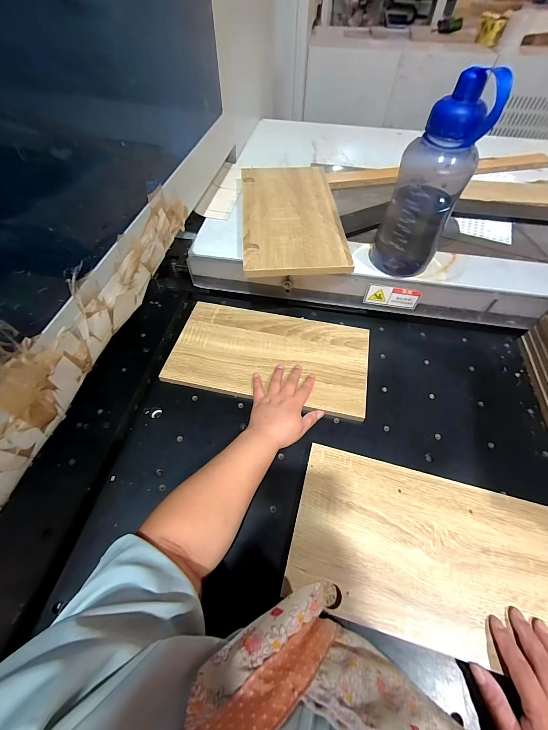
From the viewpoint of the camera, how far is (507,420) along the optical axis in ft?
1.666

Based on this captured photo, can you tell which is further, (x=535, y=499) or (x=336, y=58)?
(x=336, y=58)

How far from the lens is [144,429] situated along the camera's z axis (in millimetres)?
498

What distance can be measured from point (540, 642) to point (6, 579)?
0.636 metres

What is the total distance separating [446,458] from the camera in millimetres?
471

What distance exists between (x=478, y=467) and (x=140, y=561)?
1.580 ft

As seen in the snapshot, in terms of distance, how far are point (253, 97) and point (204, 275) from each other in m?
0.685

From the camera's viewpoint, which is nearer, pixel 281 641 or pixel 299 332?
pixel 281 641

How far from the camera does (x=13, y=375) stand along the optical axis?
270mm

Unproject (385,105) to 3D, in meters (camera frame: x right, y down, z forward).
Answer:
(0.640, -1.494, 1.713)

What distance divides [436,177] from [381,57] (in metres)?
1.799

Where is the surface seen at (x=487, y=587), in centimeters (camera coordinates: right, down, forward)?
(26.3, 27.4, 36.7)

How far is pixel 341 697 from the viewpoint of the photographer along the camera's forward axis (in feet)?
0.699

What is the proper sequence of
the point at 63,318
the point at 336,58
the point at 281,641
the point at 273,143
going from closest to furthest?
the point at 281,641
the point at 63,318
the point at 273,143
the point at 336,58

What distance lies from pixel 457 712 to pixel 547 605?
16.0 centimetres

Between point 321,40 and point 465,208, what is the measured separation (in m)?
1.946

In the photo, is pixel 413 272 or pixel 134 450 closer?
pixel 134 450

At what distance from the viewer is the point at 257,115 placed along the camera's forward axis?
93.4 centimetres

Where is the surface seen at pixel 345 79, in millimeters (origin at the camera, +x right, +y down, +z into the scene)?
(397, -1584, 1650)

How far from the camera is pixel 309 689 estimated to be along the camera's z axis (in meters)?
0.207

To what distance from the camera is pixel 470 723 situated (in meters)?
0.314

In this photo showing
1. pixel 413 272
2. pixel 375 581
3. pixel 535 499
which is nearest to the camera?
pixel 375 581

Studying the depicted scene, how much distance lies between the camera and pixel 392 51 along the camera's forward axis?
1.558 meters
